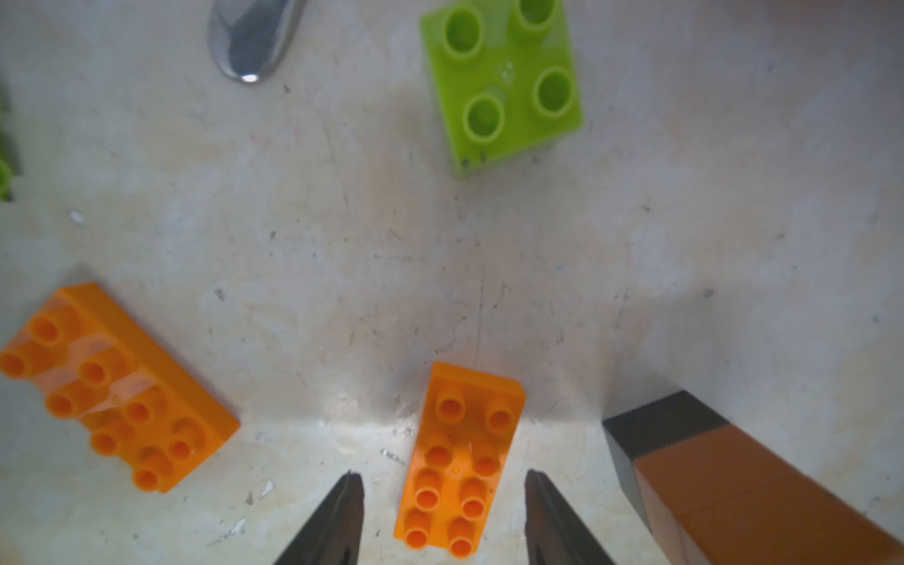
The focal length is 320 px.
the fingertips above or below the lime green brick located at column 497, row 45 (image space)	below
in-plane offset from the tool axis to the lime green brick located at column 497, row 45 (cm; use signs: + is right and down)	+1.1, -10.4
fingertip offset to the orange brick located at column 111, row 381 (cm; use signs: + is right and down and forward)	-10.4, -2.3, +1.3
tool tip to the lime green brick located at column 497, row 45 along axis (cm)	2.7
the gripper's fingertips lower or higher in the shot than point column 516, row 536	higher
